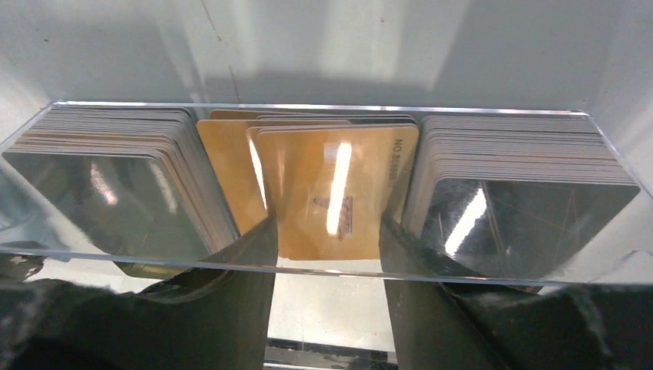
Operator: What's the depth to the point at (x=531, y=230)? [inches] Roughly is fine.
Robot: 4
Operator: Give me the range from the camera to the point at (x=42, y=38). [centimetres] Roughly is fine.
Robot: 10
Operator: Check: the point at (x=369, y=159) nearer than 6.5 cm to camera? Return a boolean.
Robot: false
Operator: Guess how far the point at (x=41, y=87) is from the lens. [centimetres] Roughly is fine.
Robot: 12
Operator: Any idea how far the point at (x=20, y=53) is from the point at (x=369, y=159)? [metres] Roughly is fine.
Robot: 0.12
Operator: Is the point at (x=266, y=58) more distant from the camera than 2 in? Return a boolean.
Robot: true
